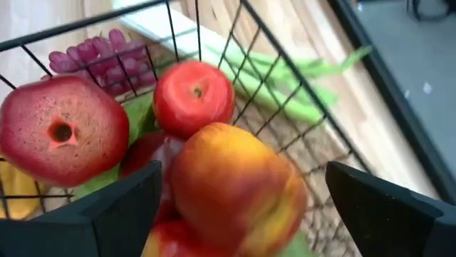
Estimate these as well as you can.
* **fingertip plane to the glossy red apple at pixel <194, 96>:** 11.4 centimetres.
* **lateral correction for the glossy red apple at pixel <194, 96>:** Left.
